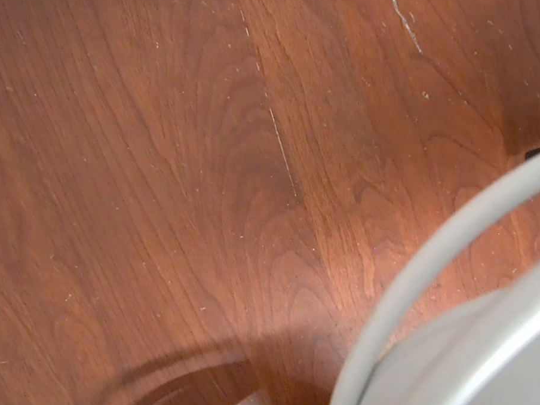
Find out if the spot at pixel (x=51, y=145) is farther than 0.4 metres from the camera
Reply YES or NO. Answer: NO
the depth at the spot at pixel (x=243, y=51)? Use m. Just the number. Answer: 0.257
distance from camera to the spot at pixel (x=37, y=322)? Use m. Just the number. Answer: 0.257
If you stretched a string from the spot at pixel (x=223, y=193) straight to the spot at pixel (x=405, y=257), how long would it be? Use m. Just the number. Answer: 0.130
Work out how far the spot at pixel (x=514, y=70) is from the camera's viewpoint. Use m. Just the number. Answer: 0.269
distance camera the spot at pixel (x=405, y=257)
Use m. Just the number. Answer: 0.270
